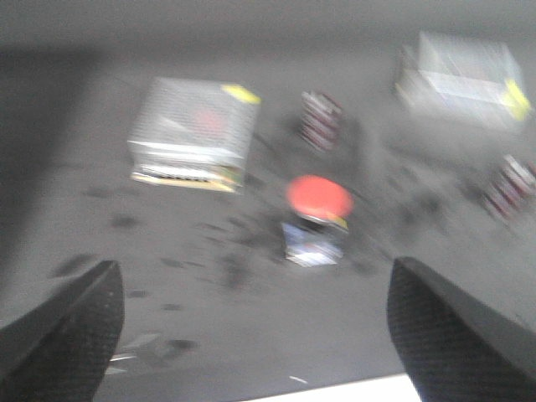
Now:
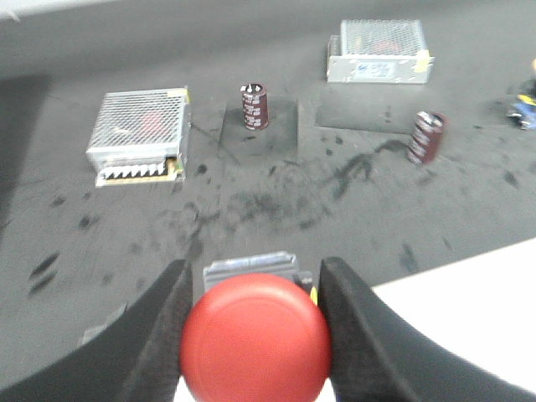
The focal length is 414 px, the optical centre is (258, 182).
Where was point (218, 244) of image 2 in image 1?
[262, 274]
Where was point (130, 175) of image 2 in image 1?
[176, 177]
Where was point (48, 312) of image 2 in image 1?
hidden
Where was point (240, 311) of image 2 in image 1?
moved
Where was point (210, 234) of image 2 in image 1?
[257, 260]
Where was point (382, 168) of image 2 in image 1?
[453, 213]
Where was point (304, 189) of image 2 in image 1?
[364, 224]
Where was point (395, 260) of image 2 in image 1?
hidden
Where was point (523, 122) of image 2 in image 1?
out of view
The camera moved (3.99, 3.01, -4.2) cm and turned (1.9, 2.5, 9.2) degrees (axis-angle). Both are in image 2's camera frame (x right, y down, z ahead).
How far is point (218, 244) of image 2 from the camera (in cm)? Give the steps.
Same point in image 1: (262, 274)
Lens distortion: small
Corrected for the turn = (262, 274) rotated by (-1.9, -2.5, -9.2) degrees = (260, 288)
Parallax in y = 288 - 244 = 44 px
Pixels from centre = 288 - 182 = 106 px
Depth = (focal length * move down - pixels from centre * move ahead) / parallax = (414 * 3.01 - 106 * (-4.2)) / 44 = (1246.14 - (-445.2)) / 44 = 1691.34 / 44 = 38.4 cm
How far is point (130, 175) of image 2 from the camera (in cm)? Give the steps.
Same point in image 1: (176, 177)
Lens distortion: small
Corrected for the turn = (176, 177) rotated by (-1.9, -2.5, -9.2) degrees = (158, 205)
Parallax in y = 205 - 175 = 30 px
Pixels from centre = 205 - 182 = 23 px
Depth = (focal length * move down - pixels from centre * move ahead) / parallax = (414 * 3.01 - 23 * (-4.2)) / 30 = (1246.14 - (-96.6)) / 30 = 1342.74 / 30 = 44.8 cm
